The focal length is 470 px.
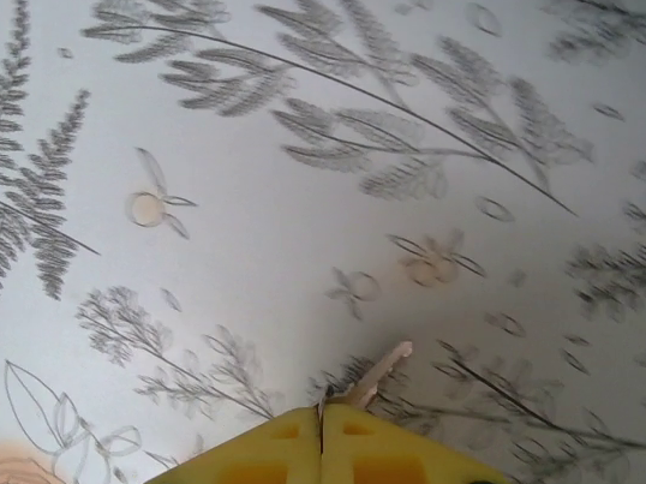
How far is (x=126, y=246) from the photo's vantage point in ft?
0.352

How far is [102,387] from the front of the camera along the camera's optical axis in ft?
0.362

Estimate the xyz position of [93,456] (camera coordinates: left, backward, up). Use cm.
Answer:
(5.6, -11.2, -5.3)

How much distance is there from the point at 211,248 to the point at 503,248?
0.062m

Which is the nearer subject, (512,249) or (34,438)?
(512,249)

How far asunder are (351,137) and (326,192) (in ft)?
0.041

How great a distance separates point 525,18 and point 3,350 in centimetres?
14.0

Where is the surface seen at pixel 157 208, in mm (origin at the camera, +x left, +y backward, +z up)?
(37, -106, 8)

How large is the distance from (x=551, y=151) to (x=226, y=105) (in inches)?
2.65

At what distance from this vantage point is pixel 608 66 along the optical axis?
0.089 meters

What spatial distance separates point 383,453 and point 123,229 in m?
0.075

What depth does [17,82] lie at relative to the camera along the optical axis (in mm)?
110

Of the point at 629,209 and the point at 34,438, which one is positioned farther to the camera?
the point at 34,438

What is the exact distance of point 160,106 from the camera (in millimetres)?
104

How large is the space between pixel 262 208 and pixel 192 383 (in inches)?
1.72

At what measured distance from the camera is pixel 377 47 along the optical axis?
0.096m

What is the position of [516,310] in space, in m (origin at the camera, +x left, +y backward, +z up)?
(-0.039, -0.094, -0.014)

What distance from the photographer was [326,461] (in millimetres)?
69

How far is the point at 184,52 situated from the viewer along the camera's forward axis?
103 millimetres

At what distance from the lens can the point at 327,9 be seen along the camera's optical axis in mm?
97
